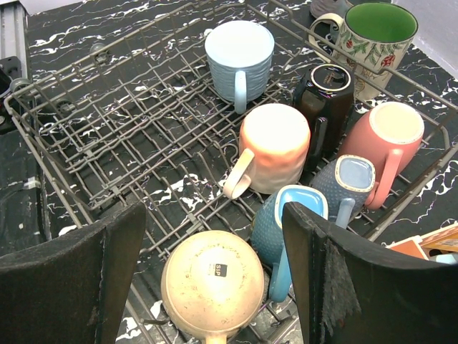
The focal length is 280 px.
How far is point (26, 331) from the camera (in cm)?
6.2
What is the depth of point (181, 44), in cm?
56.8
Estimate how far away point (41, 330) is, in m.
0.066
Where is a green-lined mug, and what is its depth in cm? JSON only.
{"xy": [377, 31], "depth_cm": 43.0}
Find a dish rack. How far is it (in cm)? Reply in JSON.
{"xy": [131, 125], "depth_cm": 46.8}
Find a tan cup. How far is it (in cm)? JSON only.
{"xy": [212, 282], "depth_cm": 24.0}
